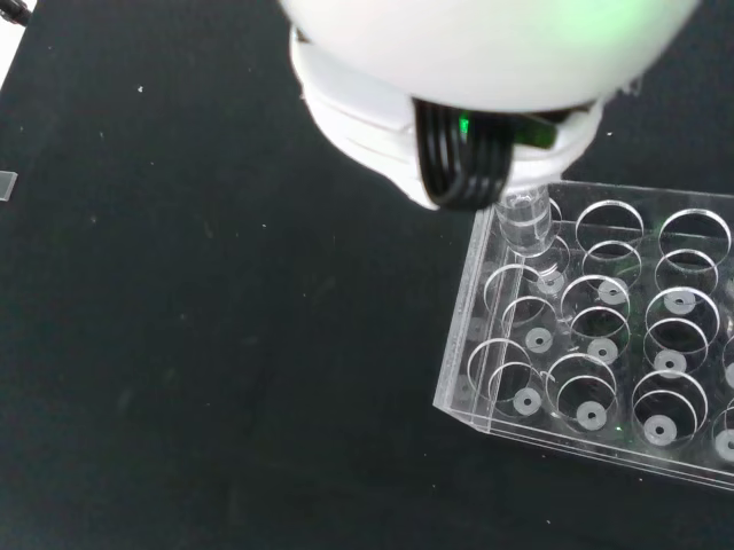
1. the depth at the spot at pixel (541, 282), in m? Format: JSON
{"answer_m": 0.283}
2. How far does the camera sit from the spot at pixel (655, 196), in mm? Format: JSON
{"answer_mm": 243}
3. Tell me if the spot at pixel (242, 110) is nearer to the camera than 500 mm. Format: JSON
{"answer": true}
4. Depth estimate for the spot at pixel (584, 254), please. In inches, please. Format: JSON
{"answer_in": 10.9}
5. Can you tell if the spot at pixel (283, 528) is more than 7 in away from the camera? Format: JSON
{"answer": true}
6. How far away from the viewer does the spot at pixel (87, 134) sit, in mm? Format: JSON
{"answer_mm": 399}
